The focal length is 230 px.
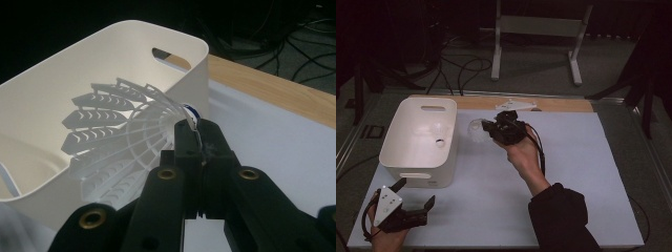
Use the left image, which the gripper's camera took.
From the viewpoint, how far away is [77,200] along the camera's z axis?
206 mm

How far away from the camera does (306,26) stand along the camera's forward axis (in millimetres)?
1656

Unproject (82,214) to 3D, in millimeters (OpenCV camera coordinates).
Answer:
(-23, 23, 61)

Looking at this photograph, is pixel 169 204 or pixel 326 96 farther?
pixel 326 96

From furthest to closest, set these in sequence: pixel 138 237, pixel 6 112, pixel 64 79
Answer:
1. pixel 64 79
2. pixel 6 112
3. pixel 138 237

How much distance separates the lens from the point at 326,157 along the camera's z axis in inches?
11.82

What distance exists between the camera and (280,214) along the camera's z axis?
0.06 meters

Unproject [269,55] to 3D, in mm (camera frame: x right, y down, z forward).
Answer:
(684, -471, 1521)

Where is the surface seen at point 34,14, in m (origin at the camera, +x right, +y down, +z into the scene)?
(-0.581, -0.486, 0.994)

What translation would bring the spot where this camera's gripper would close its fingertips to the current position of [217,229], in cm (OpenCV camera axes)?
(4.8, 11.5, 15.3)

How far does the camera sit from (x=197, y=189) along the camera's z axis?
8.2 centimetres

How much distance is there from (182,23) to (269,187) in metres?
1.55

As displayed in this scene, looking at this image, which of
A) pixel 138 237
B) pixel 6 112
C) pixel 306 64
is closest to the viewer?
pixel 138 237

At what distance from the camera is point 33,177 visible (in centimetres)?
30.4

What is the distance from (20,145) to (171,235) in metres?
0.34

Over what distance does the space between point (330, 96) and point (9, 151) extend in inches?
19.99

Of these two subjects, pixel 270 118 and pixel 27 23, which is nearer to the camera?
pixel 270 118

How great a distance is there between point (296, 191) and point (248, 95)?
0.18m

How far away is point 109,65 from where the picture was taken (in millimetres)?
374

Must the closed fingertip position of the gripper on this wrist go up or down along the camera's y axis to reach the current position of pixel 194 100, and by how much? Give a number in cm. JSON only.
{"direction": "up", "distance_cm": 3.7}

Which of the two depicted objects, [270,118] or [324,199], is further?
[270,118]

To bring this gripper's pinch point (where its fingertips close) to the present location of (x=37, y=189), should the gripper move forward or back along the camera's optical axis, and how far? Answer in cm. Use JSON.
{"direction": "forward", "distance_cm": 5.5}

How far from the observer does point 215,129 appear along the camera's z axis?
0.11 meters

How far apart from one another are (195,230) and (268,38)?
61.25 inches

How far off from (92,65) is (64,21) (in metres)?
0.92

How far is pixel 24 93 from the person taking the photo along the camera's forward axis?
0.30 meters

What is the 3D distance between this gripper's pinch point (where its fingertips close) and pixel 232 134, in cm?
25.7
